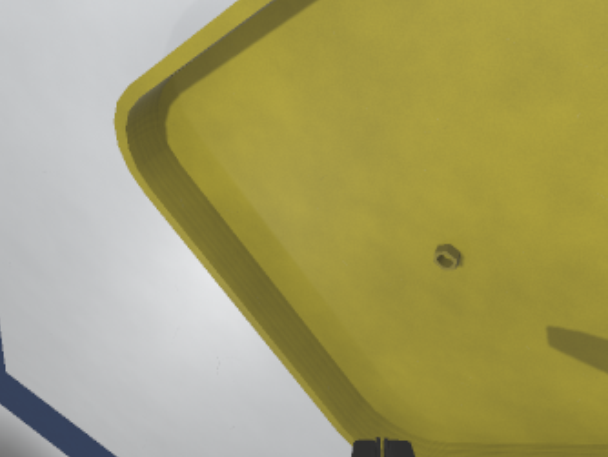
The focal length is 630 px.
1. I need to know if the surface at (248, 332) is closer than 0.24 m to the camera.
no
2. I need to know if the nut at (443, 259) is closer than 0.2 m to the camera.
no
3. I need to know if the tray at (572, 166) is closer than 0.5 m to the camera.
yes
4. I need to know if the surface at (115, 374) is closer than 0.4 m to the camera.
no
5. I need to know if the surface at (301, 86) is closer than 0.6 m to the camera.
yes
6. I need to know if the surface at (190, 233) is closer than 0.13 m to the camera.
no
